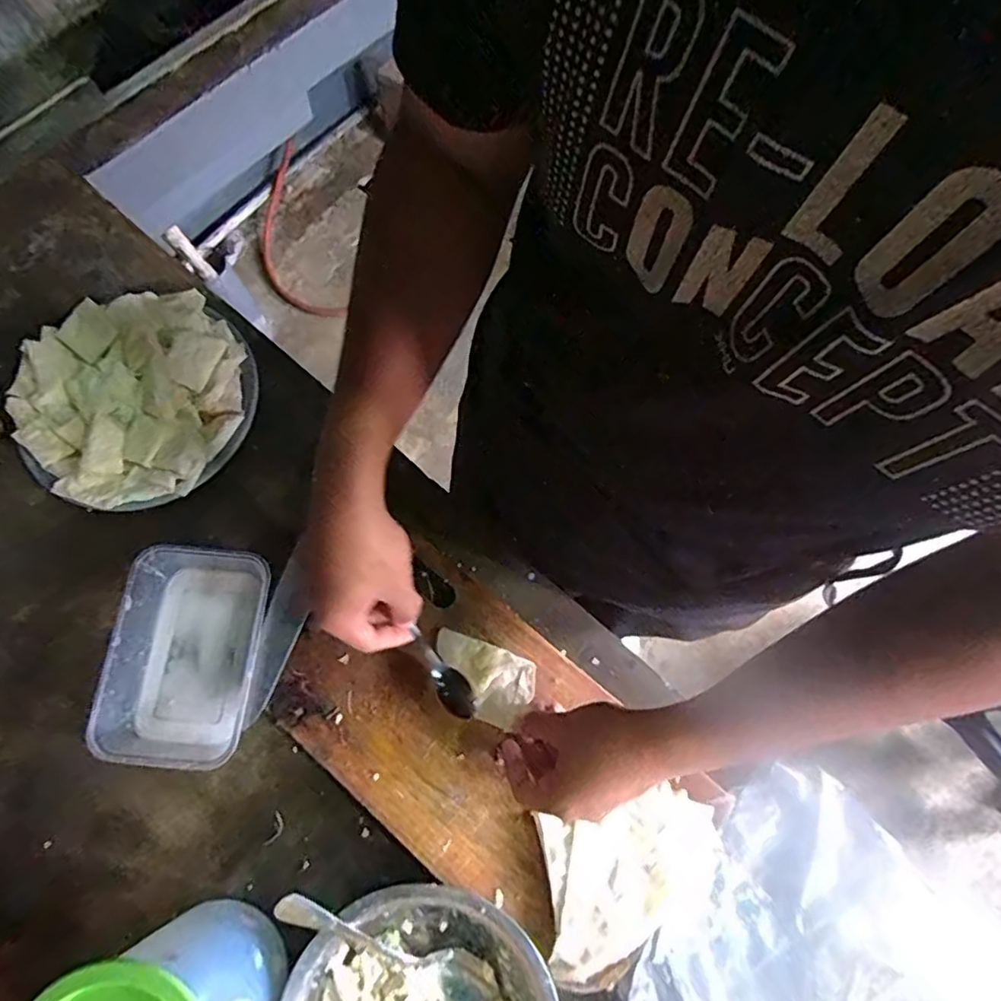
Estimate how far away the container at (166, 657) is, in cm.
50.6
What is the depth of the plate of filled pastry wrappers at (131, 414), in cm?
56.4
